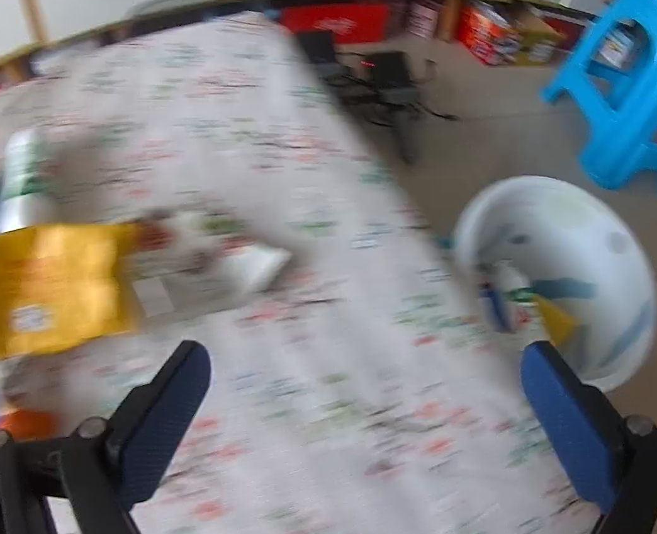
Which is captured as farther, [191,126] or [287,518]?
[191,126]

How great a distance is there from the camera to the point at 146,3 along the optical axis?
0.558m

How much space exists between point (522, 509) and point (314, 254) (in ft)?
0.618

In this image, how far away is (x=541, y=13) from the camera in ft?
2.996

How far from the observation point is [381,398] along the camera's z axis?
0.616ft

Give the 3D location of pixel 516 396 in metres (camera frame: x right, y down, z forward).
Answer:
(0.103, 0.074, 0.190)

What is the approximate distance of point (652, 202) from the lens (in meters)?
0.738

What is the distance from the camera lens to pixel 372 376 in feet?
0.634

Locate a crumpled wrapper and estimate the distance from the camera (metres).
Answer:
(253, 268), 0.213 metres

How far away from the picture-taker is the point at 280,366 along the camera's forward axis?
194 millimetres

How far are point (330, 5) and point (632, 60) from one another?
1.306 m

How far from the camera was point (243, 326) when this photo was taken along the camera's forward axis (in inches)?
7.96

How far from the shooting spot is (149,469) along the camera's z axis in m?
0.074

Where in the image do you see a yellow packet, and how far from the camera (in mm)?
(39, 284), 160 mm

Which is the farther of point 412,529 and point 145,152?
point 145,152

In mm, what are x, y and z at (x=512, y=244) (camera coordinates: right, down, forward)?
(186, -22, 362)

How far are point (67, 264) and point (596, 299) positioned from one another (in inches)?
16.54

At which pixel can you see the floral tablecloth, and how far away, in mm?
(284,410), 183 mm

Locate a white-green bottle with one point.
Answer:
(23, 183)

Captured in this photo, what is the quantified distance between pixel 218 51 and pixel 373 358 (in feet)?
1.006

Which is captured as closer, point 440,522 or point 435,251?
point 440,522
